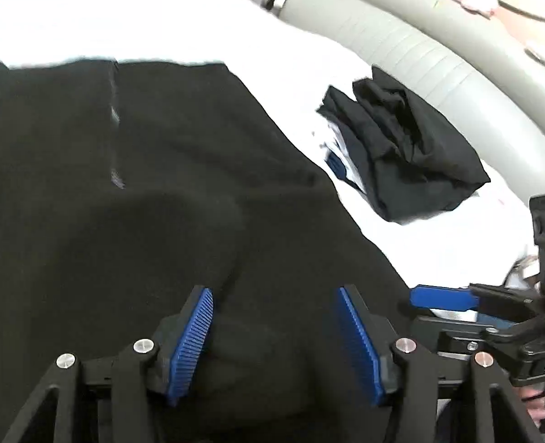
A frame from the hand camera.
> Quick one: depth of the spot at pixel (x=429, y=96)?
I'd estimate 78 cm.
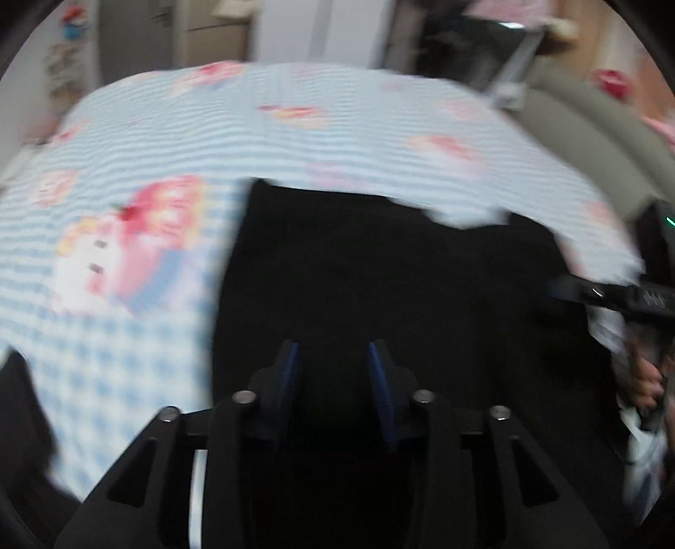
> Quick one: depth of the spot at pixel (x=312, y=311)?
I'd estimate 19 cm.
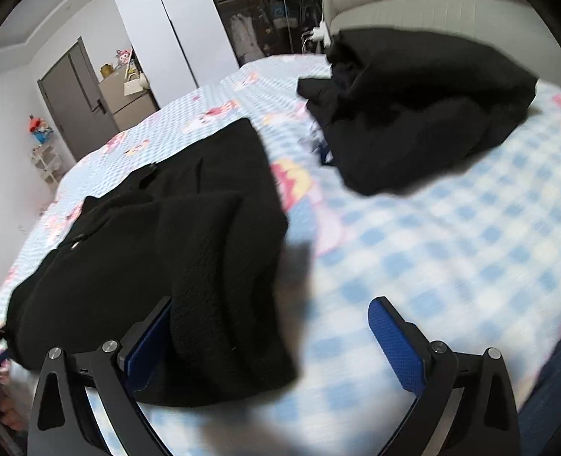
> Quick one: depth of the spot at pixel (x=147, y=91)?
I'd estimate 152 cm.
